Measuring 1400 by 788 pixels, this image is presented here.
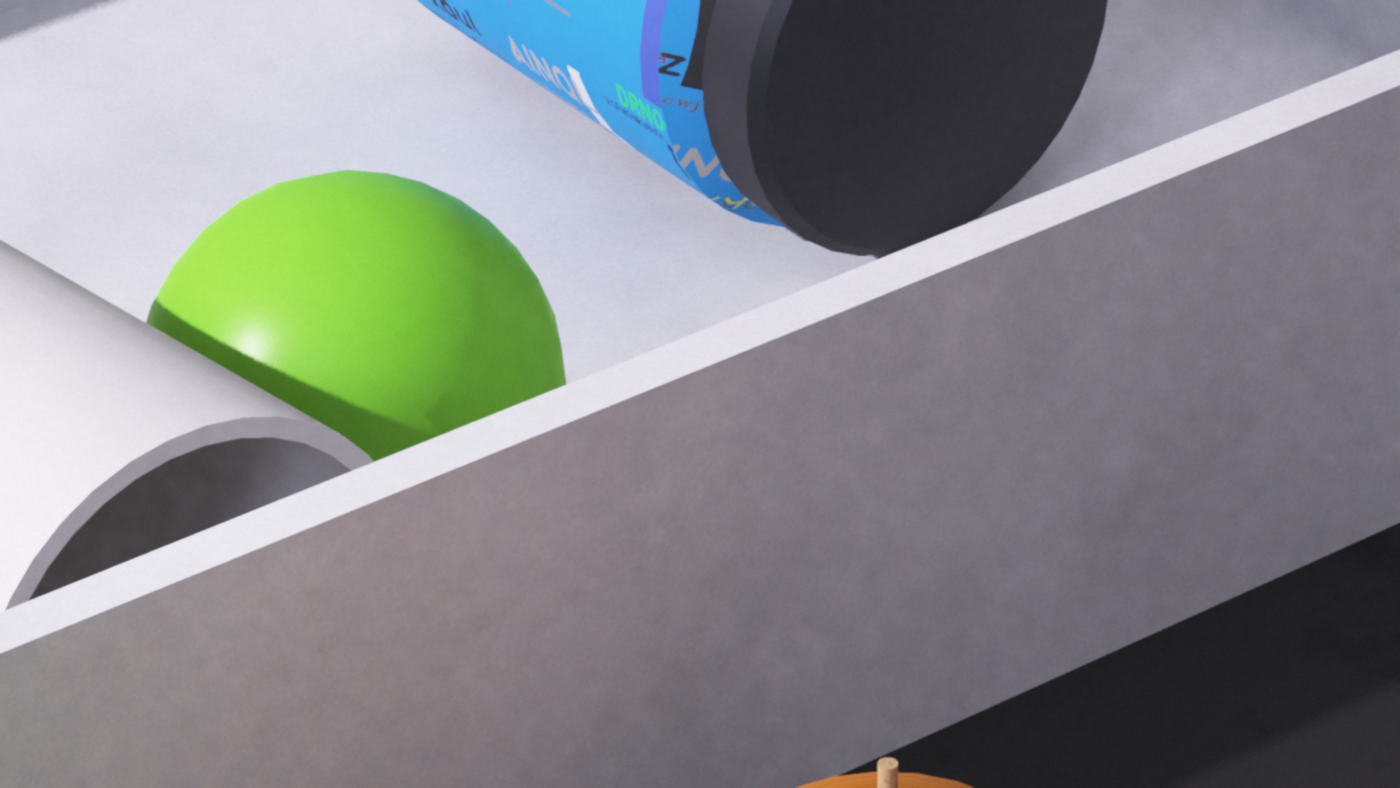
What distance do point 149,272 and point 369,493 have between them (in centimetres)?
19.3

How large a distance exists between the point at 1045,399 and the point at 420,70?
0.20 m

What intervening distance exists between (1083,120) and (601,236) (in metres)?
0.08

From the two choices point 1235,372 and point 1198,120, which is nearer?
point 1235,372

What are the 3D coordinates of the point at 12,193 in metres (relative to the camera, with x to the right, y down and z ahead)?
(-0.109, -0.032, 1.032)

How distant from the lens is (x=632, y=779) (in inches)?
34.50

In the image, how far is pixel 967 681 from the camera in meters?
0.91

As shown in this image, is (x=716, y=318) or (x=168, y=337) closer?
(x=168, y=337)

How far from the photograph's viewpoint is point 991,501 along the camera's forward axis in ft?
2.94

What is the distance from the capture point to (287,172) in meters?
1.04

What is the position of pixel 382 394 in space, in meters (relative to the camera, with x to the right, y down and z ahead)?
(-0.044, 0.000, 0.897)

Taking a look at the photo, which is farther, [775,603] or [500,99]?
[500,99]

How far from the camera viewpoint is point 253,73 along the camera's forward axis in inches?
41.89

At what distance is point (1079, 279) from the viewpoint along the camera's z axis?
88.8 cm

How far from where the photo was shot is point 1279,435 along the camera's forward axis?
0.93 m

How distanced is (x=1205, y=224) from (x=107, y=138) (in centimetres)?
22.2

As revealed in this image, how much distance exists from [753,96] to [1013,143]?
55 millimetres

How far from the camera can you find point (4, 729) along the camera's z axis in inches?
31.60

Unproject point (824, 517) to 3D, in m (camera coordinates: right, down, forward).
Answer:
(0.017, 0.017, 0.877)

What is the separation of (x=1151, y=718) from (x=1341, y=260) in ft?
0.23

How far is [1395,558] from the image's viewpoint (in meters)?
0.95
